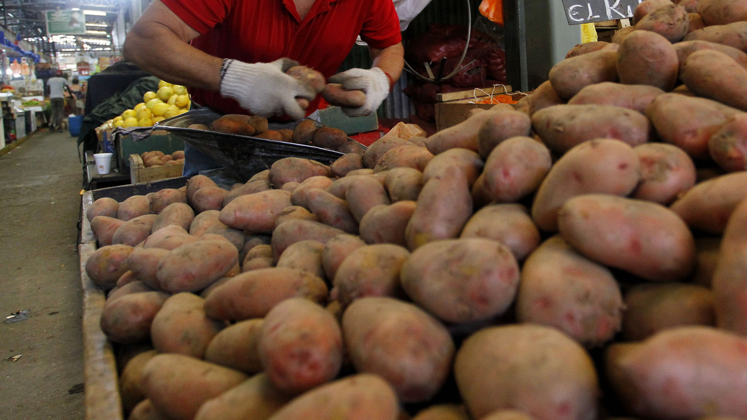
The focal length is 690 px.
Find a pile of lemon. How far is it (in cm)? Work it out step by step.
Position in the image: (155, 107)
Opposite edges: (112, 125), (187, 92)
Size in pixels = √((187 - 112)² + (125 - 92)²) = 82 px
Physical size ≈ 41.3 cm
Distance = focal length · physical size / size in pixels = 690 · 41.3 / 82 = 347.5 cm
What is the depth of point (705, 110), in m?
1.14
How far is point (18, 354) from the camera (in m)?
1.99
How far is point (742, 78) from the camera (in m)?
1.18
